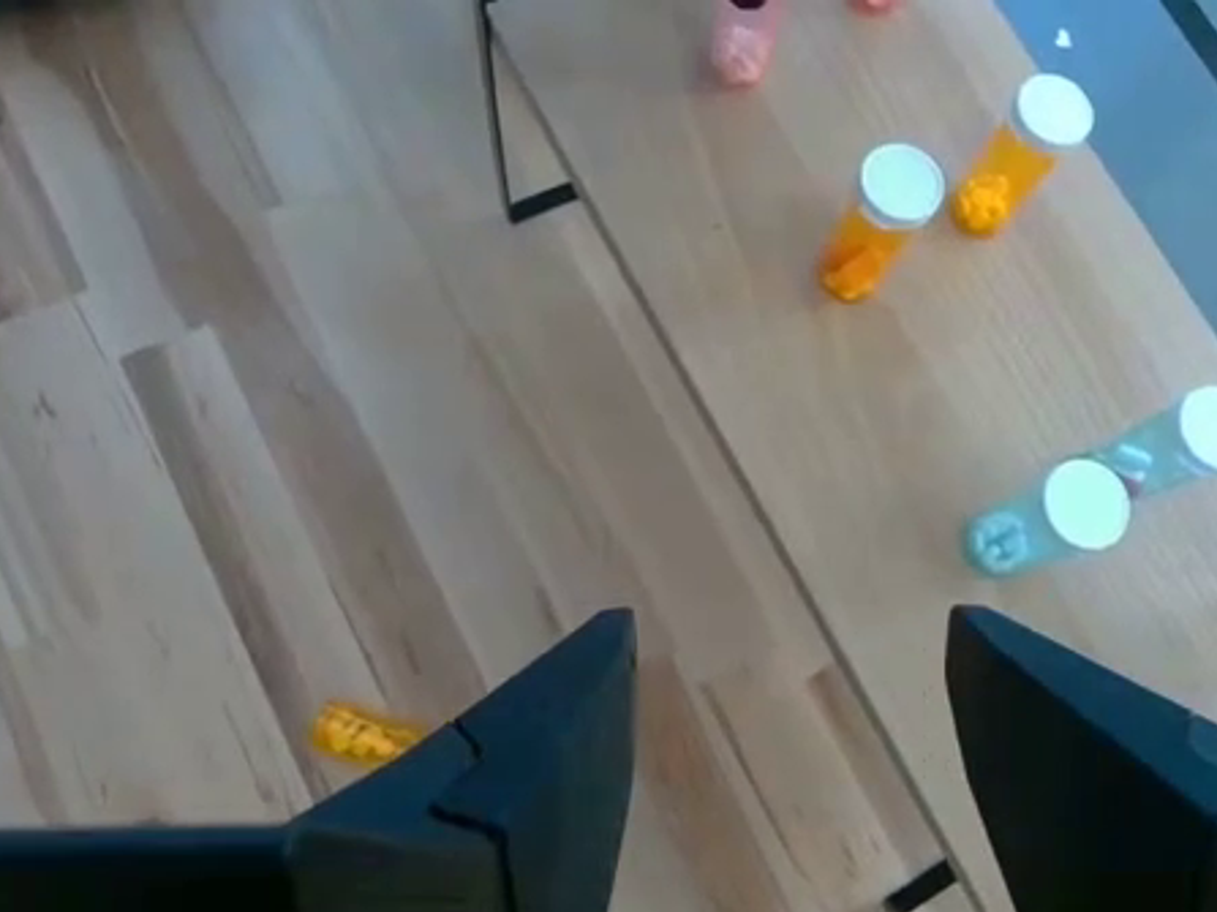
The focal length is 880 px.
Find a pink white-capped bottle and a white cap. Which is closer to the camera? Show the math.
Pink white-capped bottle: pixel (739, 42), depth ~ 33.3 cm
White cap: pixel (1082, 488), depth ~ 24.9 cm
Depths: 24.9 < 33.3
Closer: white cap
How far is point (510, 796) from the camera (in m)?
0.062
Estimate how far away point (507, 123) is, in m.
0.483
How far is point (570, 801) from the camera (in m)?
0.074
